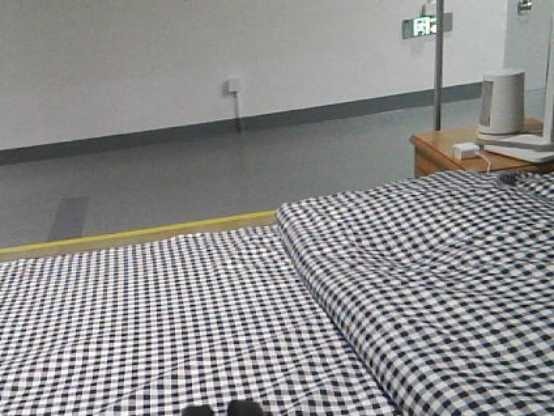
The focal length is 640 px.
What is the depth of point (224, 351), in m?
1.034
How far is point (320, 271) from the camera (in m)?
1.153
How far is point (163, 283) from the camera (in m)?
1.296
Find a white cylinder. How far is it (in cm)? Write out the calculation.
Position in the image: (503, 85)
Edge pixels: (500, 134), (502, 70)
Span in pixels = sqrt((502 - 500)^2 + (134 - 70)^2) = 64 px
Real span: about 17.9 cm
Depth = focal length * real span / span in pixels = 640 * 17.9 / 64 = 179.0 cm
